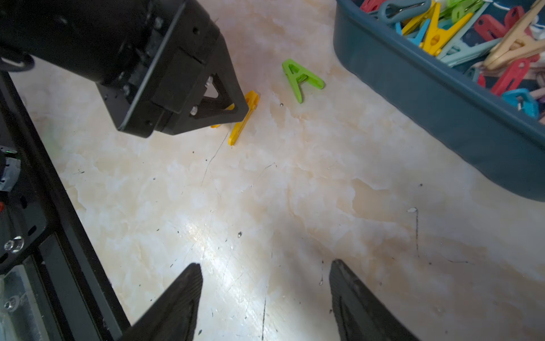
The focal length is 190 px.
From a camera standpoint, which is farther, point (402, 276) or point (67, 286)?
point (67, 286)

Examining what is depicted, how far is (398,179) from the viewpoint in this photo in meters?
0.164

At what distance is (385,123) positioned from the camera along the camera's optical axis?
0.178 meters

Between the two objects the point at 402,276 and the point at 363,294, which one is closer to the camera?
the point at 363,294

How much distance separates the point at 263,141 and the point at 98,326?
21.6cm

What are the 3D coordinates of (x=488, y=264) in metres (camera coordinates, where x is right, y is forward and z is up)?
(0.163, 0.140, -0.068)

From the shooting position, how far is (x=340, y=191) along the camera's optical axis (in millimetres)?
169

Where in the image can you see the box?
[413, 103]

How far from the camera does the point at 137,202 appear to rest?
0.647ft

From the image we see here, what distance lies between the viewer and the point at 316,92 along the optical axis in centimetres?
19.7

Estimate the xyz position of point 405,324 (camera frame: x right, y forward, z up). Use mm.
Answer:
(101, 139, -107)

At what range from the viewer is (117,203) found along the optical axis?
20.0 cm

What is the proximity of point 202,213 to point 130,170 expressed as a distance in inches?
3.85

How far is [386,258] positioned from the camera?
0.495ft

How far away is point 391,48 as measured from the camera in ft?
0.431

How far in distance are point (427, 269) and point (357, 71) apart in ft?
0.544

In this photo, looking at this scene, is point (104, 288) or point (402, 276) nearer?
point (402, 276)

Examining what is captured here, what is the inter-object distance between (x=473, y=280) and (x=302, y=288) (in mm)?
123

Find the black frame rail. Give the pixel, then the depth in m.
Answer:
[44, 183], 0.221 m
